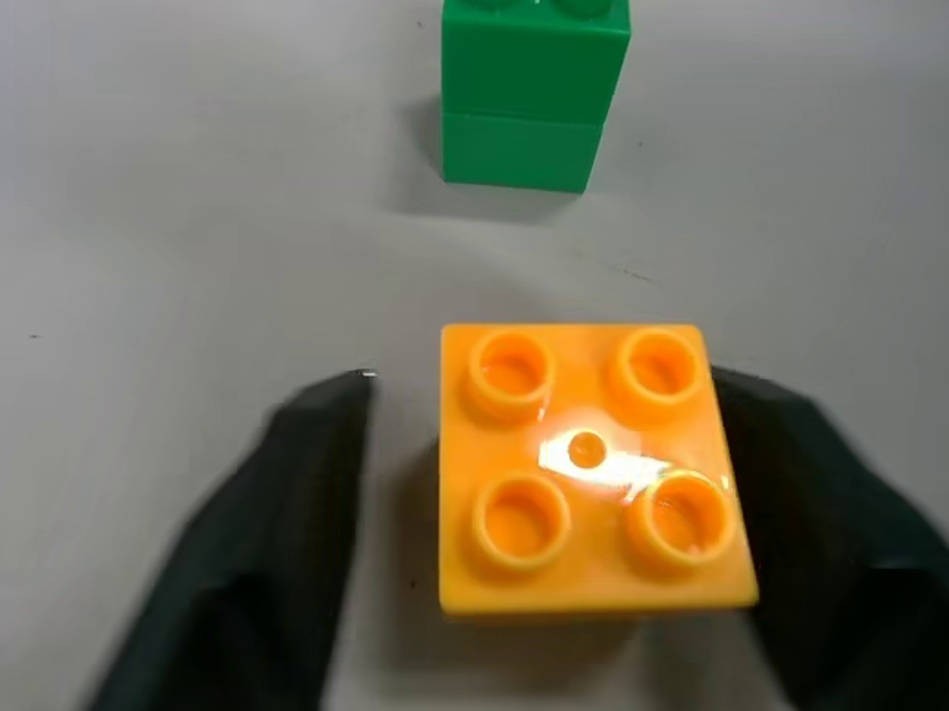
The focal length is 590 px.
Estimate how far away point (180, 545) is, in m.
0.063
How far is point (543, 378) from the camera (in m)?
0.076
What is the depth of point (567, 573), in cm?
6.9
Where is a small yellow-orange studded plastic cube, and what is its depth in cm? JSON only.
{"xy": [587, 492], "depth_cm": 7.3}
